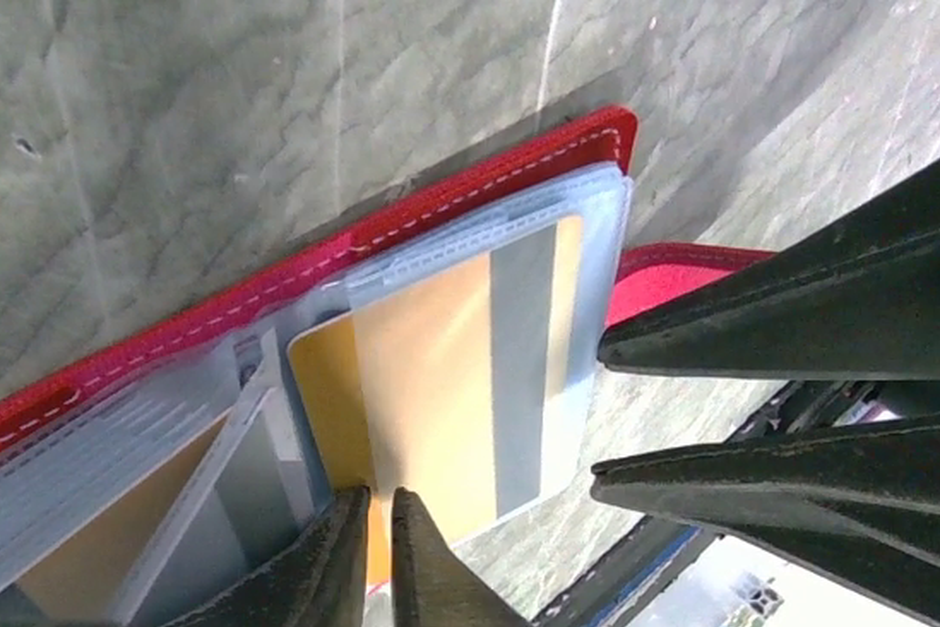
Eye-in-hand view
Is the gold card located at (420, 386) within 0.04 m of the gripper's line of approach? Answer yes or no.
Yes.

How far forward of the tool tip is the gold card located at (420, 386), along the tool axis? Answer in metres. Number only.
0.007

